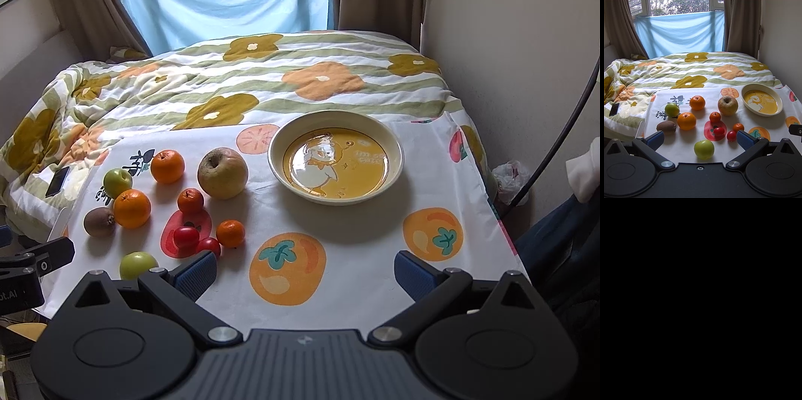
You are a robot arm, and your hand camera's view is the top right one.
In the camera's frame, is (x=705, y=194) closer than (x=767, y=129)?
Yes

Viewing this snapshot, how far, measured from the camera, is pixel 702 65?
1.11m

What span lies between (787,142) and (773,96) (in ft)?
1.53

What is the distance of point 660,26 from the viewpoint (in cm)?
132.3

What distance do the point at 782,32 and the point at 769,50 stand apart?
14.00 inches

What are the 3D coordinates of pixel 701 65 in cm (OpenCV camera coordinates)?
(-1.1, -33.8, 111.8)

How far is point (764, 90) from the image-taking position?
0.49 meters

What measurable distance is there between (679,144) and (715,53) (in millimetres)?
1226

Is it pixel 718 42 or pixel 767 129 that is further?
pixel 718 42

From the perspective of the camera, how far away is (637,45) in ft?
4.48

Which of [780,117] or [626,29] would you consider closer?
[780,117]

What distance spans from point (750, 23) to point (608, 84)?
1.82 m

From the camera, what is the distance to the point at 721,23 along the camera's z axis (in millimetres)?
1388

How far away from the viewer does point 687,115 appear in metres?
0.35

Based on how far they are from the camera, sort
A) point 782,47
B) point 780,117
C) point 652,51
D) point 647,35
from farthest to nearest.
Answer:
point 652,51 → point 647,35 → point 782,47 → point 780,117

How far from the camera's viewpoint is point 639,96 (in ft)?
2.62

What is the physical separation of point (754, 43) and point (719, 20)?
0.60 m

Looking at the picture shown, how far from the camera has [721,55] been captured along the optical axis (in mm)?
1272

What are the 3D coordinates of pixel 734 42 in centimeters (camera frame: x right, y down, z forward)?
(45.1, -80.5, 142.9)

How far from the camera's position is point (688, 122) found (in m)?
0.34

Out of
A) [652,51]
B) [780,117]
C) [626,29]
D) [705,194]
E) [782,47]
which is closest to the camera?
[705,194]

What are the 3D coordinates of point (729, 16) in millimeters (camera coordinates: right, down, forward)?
(364, -1129, 1213)

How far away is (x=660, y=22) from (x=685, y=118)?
1597 mm
